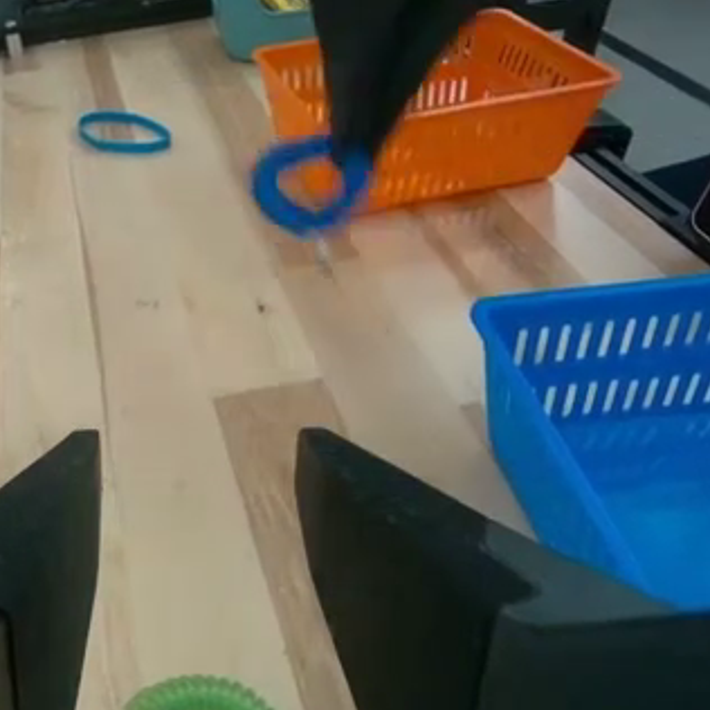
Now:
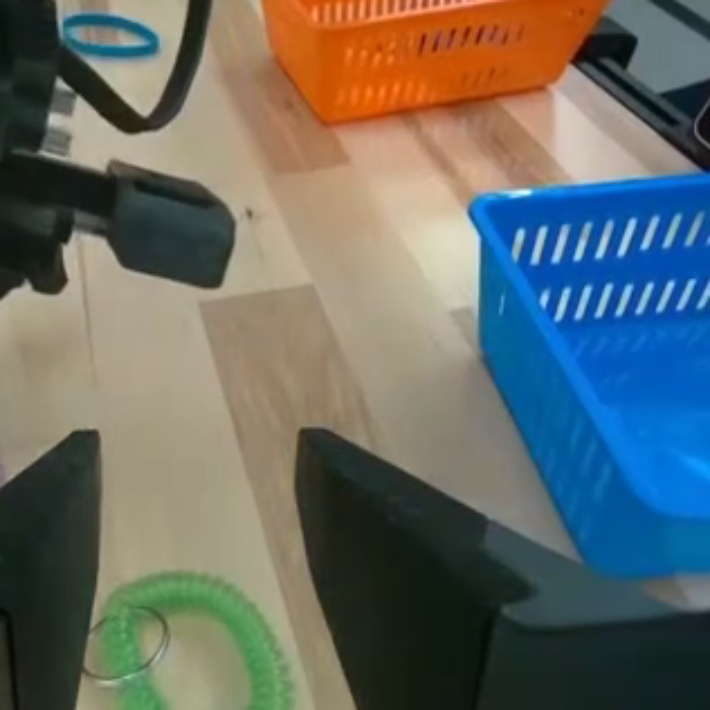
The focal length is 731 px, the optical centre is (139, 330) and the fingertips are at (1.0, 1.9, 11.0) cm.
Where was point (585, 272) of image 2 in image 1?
[589, 370]
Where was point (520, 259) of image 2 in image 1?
[523, 359]
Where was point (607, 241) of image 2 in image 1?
[608, 340]
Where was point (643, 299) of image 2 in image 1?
[649, 394]
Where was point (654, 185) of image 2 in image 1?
[650, 287]
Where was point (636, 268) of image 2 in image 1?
[639, 365]
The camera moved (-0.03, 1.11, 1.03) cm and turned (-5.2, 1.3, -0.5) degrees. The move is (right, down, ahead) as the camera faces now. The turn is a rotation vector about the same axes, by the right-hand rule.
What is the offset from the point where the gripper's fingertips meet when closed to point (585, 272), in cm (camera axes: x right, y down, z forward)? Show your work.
In image 1: (589, 370)
Lens distortion: small
Without the rotation = (589, 370) rotated by (5.2, -1.3, 0.5) degrees = (566, 307)
Parallax in y = 307 - 272 = 35 px
Pixels from centre = 307 - 330 = -23 px
Depth = (focal length * move down - pixels from centre * move ahead) / parallax = (731 * 1.11 - (-23) * 1.03) / 35 = (811.41 - (-23.69)) / 35 = 835.1 / 35 = 23.9 cm
Right of the camera = (x - centre x) * depth / focal length = (585 - 139) * 23.9 / 731 = 14.6 cm
Down from the camera = (y - centre y) * depth / focal length = (272 - 330) * 23.9 / 731 = -1.9 cm
From the fingertips = (right, down, depth) - fingertips = (14.6, -1.9, 23.9) - (1.0, 1.9, 11.0) = (13.6, -3.8, 12.9) cm
Would the fingertips close on that exact spot? no
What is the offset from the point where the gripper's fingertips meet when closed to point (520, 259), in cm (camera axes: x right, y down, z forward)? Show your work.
In image 1: (523, 359)
Lens distortion: small
Without the rotation = (523, 359) rotated by (5.2, -1.3, 0.5) degrees = (502, 296)
Parallax in y = 296 - 259 = 37 px
Pixels from centre = 296 - 330 = -34 px
Depth = (focal length * move down - pixels from centre * move ahead) / parallax = (731 * 1.11 - (-34) * 1.03) / 37 = (811.41 - (-35.02)) / 37 = 846.43 / 37 = 22.9 cm
Right of the camera = (x - centre x) * depth / focal length = (520 - 139) * 22.9 / 731 = 11.9 cm
Down from the camera = (y - centre y) * depth / focal length = (259 - 330) * 22.9 / 731 = -2.2 cm
From the fingertips = (right, down, depth) - fingertips = (11.9, -2.2, 22.9) - (1.0, 1.9, 11.0) = (10.9, -4.1, 11.9) cm
Would the fingertips close on that exact spot? no
